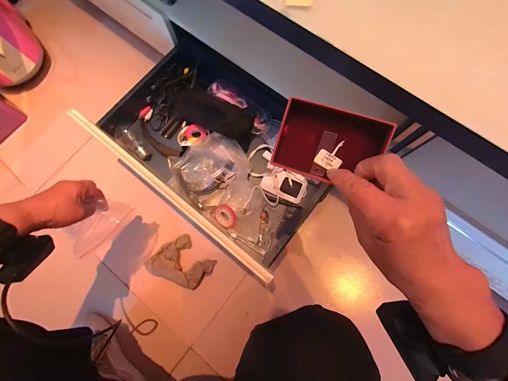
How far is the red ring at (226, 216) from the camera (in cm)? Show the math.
Opposite edges: (217, 206), (233, 226)
True span ≈ 5.7 cm
Span in pixels = √((233 − 217)² + (226 − 206)²) = 26 px
Focal length ≈ 240 px
Depth = focal length × true span / span in pixels = 240 × 5.7 / 26 = 52.6 cm
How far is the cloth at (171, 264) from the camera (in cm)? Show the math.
Opposite edges: (160, 247), (200, 284)
True span ≈ 13.7 cm
Span in pixels = √((200 − 160)² + (284 − 247)²) = 54 px
Depth = focal length × true span / span in pixels = 240 × 13.7 / 54 = 60.9 cm
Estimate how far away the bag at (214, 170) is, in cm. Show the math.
Opposite edges: (170, 168), (250, 168)
True span ≈ 18.0 cm
Span in pixels = 250 − 170 = 80 px
Depth = focal length × true span / span in pixels = 240 × 18.0 / 80 = 54.0 cm
